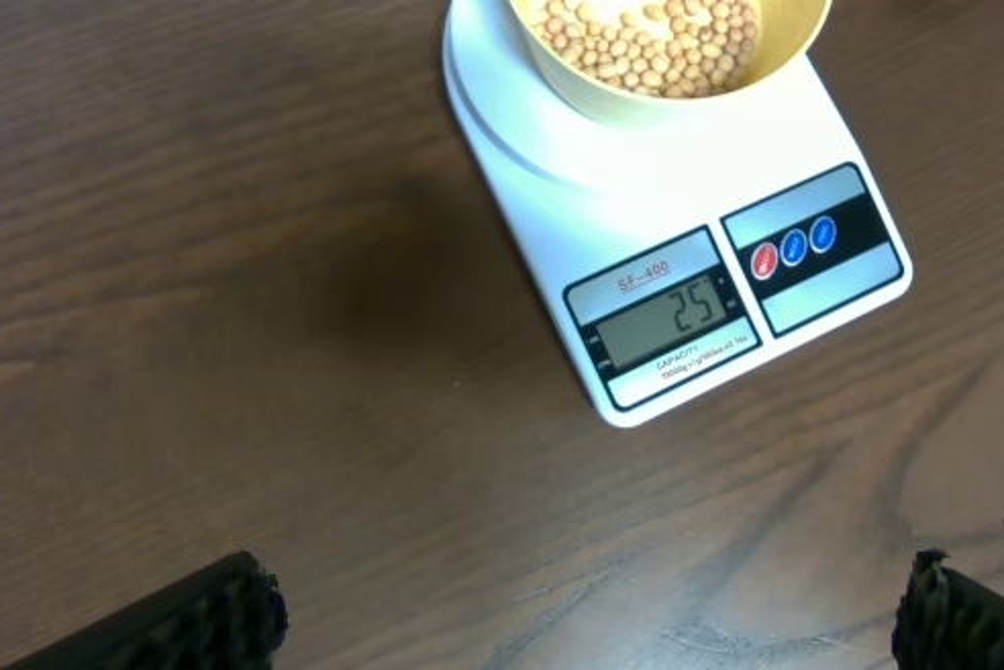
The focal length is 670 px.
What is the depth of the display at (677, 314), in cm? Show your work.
Actual span ≈ 5.0 cm
Edges: (606, 347), (716, 297)
Span in the image = √((716 - 606)² + (347 - 297)²) = 121 px
Depth = focal length × actual span / span in the image = 670 × 5.0 / 121 = 27.7 cm
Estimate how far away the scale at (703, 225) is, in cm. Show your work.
Actual span ≈ 15.1 cm
Edges: (511, 229), (821, 82)
Span in the image = √((821 - 511)² + (229 - 82)²) = 343 px
Depth = focal length × actual span / span in the image = 670 × 15.1 / 343 = 29.5 cm
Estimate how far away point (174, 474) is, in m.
0.263
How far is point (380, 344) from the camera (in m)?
0.278
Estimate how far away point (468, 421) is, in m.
0.276
